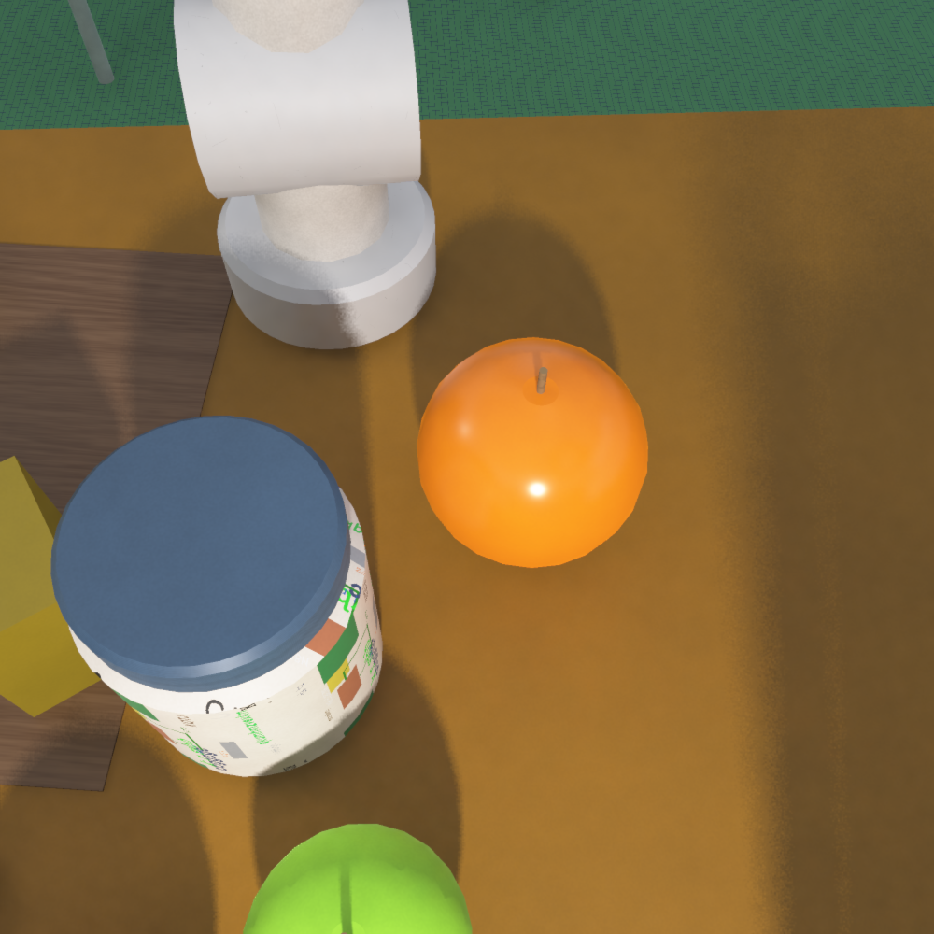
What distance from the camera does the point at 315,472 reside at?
228 millimetres

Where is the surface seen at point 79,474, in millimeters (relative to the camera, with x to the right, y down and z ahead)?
(-145, 3, 336)

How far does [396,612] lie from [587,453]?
0.092 m

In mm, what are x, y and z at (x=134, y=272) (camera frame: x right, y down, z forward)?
(-144, -84, 388)

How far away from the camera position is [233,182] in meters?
0.301

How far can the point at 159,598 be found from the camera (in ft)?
0.688

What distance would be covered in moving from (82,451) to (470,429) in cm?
16.3

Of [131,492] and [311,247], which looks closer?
[131,492]

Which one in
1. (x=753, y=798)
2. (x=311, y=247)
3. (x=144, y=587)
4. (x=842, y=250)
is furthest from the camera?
(x=842, y=250)

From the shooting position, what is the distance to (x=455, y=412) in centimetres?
27.7

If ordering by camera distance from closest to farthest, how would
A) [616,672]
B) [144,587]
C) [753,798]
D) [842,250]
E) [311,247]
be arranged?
[144,587] < [753,798] < [616,672] < [311,247] < [842,250]

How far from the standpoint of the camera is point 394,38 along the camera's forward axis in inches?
10.98

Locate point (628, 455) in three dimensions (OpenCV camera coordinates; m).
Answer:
(0.050, -0.004, 0.276)

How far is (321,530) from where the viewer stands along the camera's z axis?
0.720ft

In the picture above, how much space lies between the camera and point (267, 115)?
281 mm

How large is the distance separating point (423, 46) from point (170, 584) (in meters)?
1.670

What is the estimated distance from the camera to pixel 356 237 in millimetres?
340

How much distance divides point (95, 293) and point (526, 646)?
0.776 feet

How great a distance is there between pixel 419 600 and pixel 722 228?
0.741 feet

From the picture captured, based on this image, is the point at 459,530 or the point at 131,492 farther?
the point at 459,530

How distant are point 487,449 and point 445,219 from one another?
0.581 feet

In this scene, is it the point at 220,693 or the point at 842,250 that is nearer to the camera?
the point at 220,693

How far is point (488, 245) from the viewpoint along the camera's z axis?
401mm
